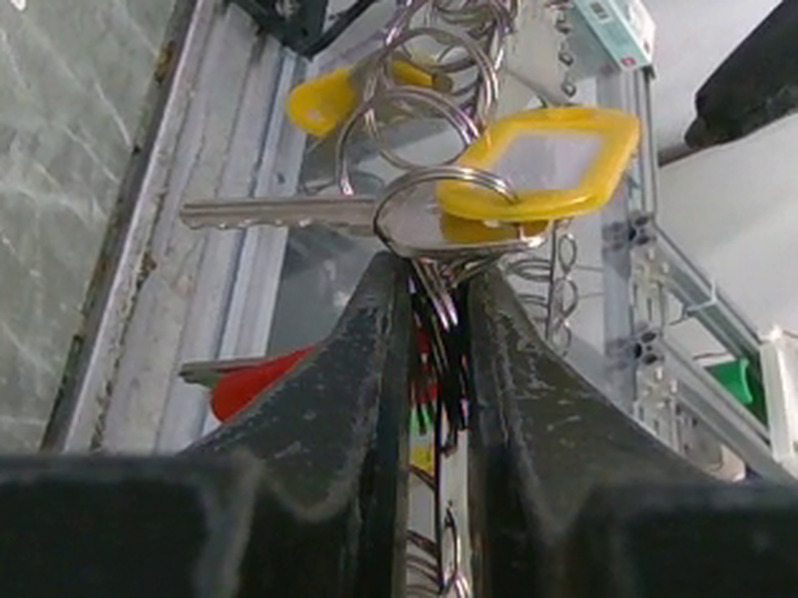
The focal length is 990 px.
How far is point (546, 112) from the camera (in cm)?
14.4
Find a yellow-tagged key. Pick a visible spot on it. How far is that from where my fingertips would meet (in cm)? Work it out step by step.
Where the fingertips would meet: pixel (462, 280), depth ~ 14.9 cm
Yellow-tagged key: pixel (561, 155), depth ~ 13.0 cm
Ahead = object depth - fingertip depth = 13.0 - 14.9 = -1.9 cm
Right of the fingertips ~ 1.3 cm
Down from the fingertips ~ -1.9 cm
Total distance = sqrt(ahead**2 + right**2 + down**2) = sqrt((-1.9)**2 + 1.3**2 + (-1.9)**2) = 3.0 cm
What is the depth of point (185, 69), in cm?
49.1
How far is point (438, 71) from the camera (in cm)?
15.1
